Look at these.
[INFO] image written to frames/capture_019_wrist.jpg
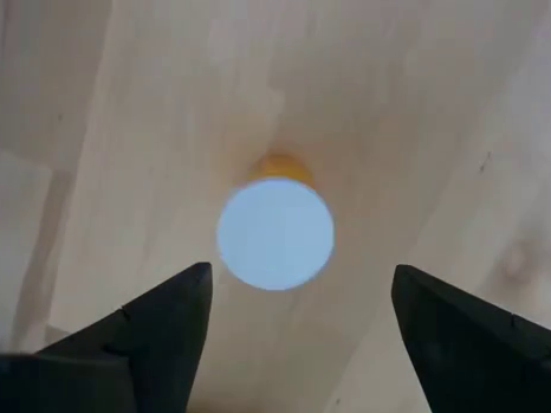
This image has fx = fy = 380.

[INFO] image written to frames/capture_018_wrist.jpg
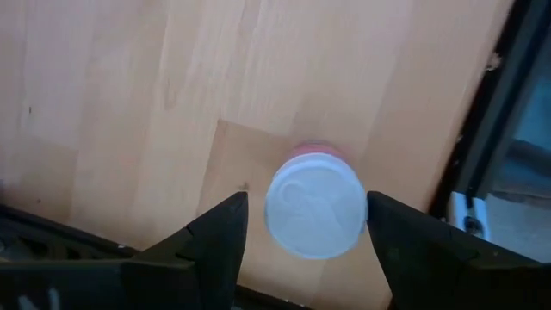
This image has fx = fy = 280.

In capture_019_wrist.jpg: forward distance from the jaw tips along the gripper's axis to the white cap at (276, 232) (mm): 37
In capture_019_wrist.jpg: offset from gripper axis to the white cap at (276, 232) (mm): left 8 and up 0
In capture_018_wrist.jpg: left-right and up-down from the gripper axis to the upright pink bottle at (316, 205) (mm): right 3 and up 7
